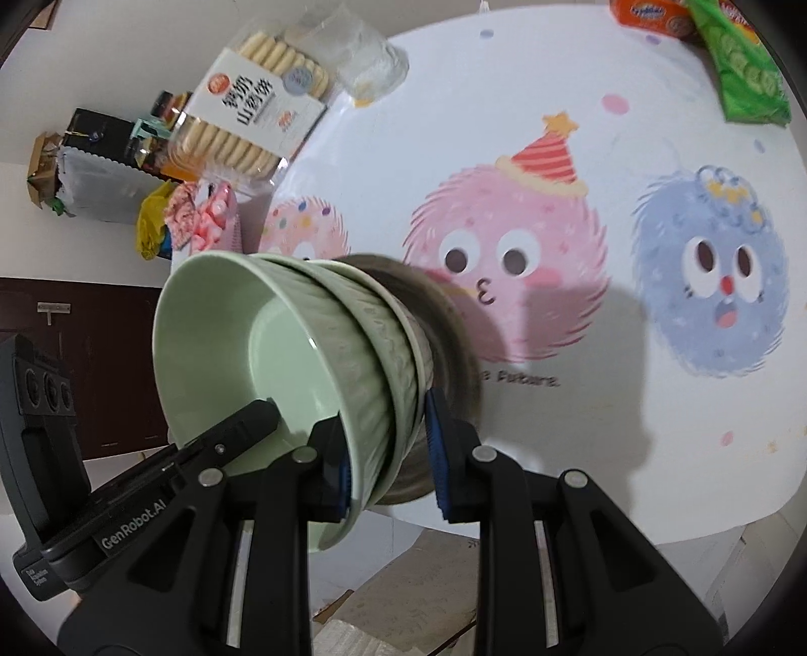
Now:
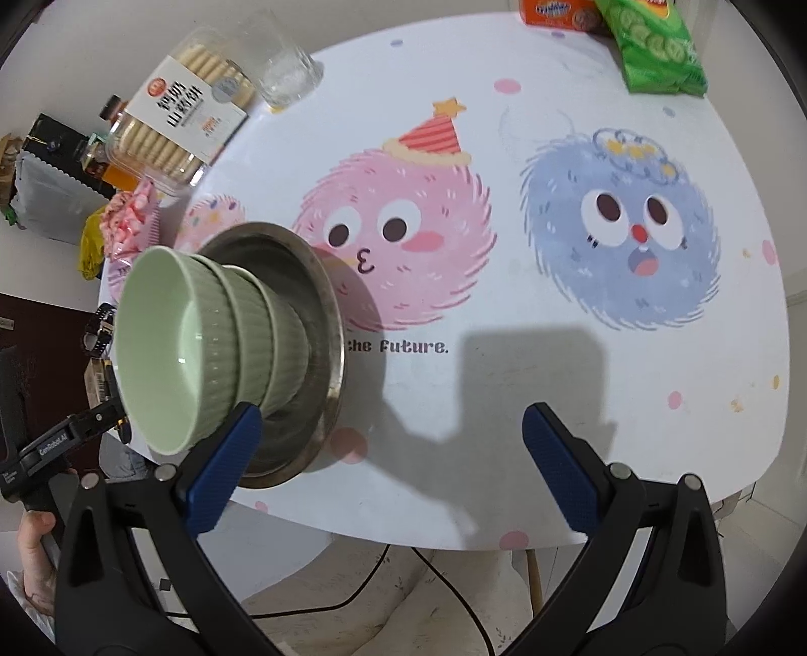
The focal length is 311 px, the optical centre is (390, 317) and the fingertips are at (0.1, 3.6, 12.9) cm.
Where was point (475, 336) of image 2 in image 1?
[584, 375]
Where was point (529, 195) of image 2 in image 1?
[641, 238]
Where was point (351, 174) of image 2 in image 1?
[465, 193]
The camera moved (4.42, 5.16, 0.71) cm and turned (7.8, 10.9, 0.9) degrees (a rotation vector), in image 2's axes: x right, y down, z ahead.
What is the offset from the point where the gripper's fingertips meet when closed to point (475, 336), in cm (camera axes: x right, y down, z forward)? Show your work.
In image 1: (584, 375)
Lens distortion: too large to triangulate
Depth ~ 19.0 cm
Right of the camera = (x - centre x) * depth / focal length = (475 - 390) * 19.0 / 311 = 5.2 cm
Down from the camera = (y - centre y) * depth / focal length = (336 - 317) * 19.0 / 311 = 1.2 cm
Offset = (right, down, depth) - fingertips = (5.2, 1.2, 19.0) - (0.1, 3.6, 12.9) = (5.1, -2.4, 6.1) cm
Would closing now pinch that exact spot? no
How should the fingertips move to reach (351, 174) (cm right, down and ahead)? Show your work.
In image 1: (465, 193)
Lens distortion: small
With the camera's turn undone = (465, 193) rotated by (-7.8, -10.9, -0.9) degrees = (401, 242)
Parallax in y = 242 - 174 = 68 px
Pixels from centre = 242 - 317 = -75 px
Depth = (focal length * move down - pixels from centre * move ahead) / parallax = (311 * 5.16 - (-75) * 0.71) / 68 = (1604.76 - (-53.25)) / 68 = 1658.01 / 68 = 24.4 cm
Right of the camera ~ -3.3 cm
Down from the camera ~ -12.1 cm
Offset = (right, down, depth) - fingertips = (-3.3, -12.1, 24.4) - (0.1, 3.6, 12.9) = (-3.4, -15.7, 11.5) cm
Would closing now pinch that exact spot? no
